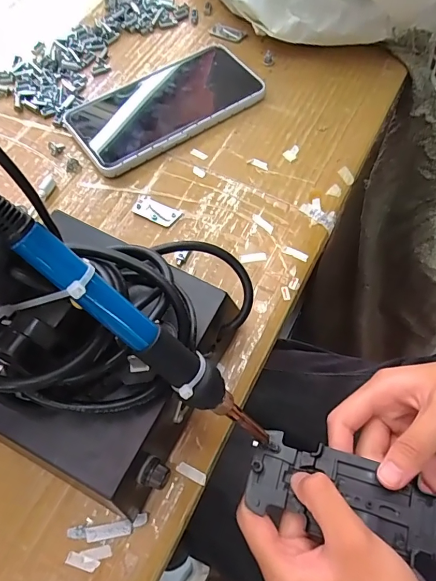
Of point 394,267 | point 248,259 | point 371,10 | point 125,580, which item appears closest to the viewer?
point 125,580

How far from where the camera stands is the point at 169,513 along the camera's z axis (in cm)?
23.5

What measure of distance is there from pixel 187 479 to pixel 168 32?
410 millimetres

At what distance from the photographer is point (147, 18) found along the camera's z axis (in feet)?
1.353

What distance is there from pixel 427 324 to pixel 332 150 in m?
0.451

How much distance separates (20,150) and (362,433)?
34.3 cm

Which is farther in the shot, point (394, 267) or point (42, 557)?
point (394, 267)

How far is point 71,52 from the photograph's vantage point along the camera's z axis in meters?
0.390

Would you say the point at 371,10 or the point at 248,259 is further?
the point at 371,10

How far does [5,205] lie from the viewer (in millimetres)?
137

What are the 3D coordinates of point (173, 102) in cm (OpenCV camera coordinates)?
(-3.9, -16.4, 35.8)

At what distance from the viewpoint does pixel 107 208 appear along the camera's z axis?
323 millimetres

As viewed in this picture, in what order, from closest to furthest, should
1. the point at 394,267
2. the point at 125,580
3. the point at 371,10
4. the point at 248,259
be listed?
the point at 125,580 → the point at 248,259 → the point at 371,10 → the point at 394,267

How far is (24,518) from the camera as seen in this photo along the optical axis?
233mm

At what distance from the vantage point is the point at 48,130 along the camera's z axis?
1.174 feet

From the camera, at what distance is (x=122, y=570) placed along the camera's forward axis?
0.730 ft

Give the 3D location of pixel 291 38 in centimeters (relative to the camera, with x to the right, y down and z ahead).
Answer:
(6.6, -22.9, 37.3)

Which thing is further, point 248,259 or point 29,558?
point 248,259

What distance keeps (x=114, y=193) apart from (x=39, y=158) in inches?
3.01

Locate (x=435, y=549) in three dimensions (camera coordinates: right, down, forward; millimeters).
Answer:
(114, 136, 215)

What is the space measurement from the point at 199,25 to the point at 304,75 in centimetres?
12.7

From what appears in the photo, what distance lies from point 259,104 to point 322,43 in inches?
3.45

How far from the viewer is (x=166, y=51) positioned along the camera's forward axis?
400 millimetres
